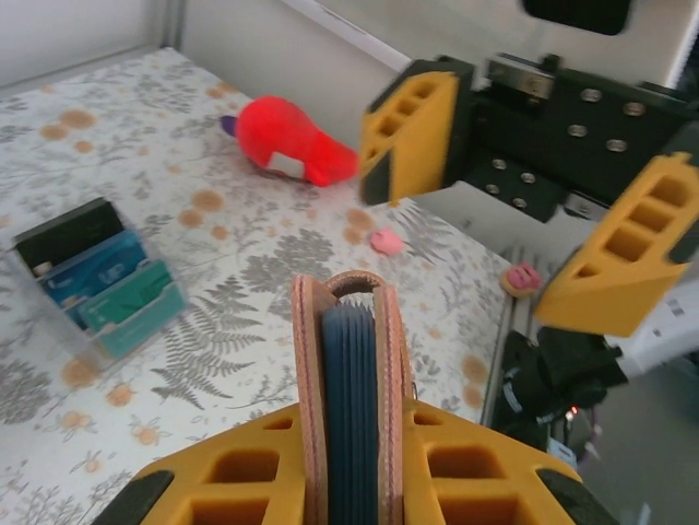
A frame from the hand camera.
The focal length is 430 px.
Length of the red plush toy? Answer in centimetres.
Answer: I'd put the red plush toy at 16.1 centimeters.
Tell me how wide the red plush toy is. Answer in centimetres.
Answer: 9.4 centimeters
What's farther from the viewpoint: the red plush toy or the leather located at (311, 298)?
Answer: The red plush toy lies farther out.
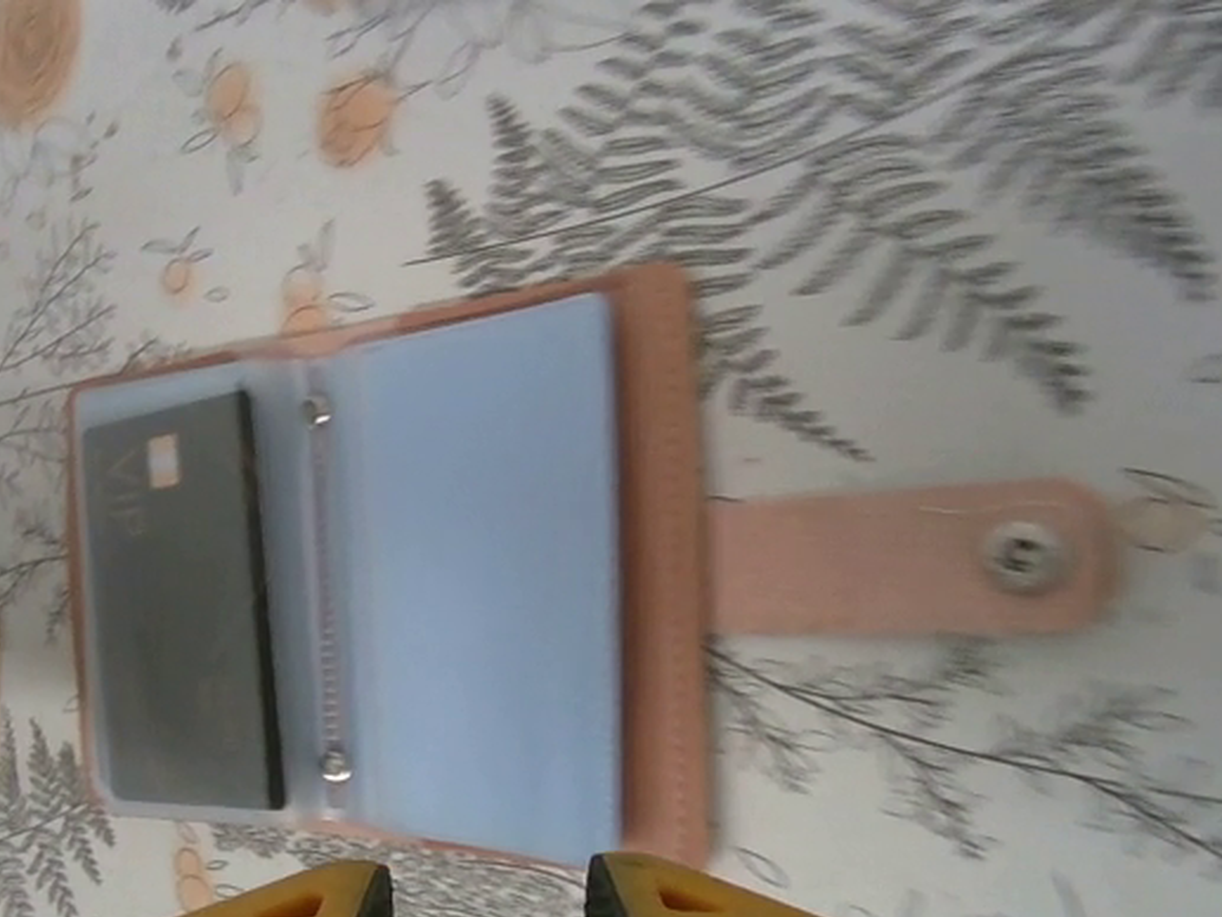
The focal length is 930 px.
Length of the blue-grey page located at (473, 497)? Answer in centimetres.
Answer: I'd put the blue-grey page located at (473, 497) at 10.0 centimeters.
